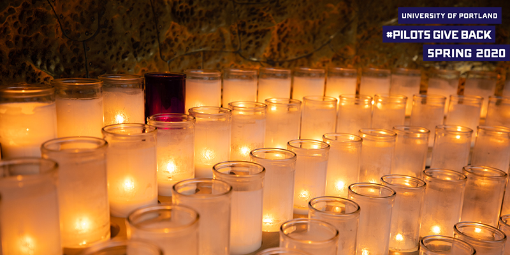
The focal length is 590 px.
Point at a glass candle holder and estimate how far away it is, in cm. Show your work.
Position in the image: (80, 189)
Edge pixels: (75, 137), (88, 245)
Apparent size = √((88 − 75)² + (245 − 137)²) = 109 px
Real size ≈ 11.5 cm
Depth = focal length × real size / apparent size = 590 × 11.5 / 109 = 62.2 cm
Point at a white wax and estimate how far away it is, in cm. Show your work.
Position in the image: (79, 117)
Edge pixels: (57, 116), (102, 118)
Apparent size = √((102 − 57)² + (118 − 116)²) = 45 px
Real size ≈ 5.6 cm
Depth = focal length × real size / apparent size = 590 × 5.6 / 45 = 73.4 cm
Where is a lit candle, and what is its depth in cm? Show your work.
Position in the image: (131, 167)
Edge pixels: (127, 216), (131, 123)
Apparent size = √((131 − 127)² + (216 − 123)²) = 93 px
Real size ≈ 10.8 cm
Depth = focal length × real size / apparent size = 590 × 10.8 / 93 = 68.5 cm
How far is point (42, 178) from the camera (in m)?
0.559
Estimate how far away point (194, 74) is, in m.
0.883
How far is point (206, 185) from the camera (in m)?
0.629
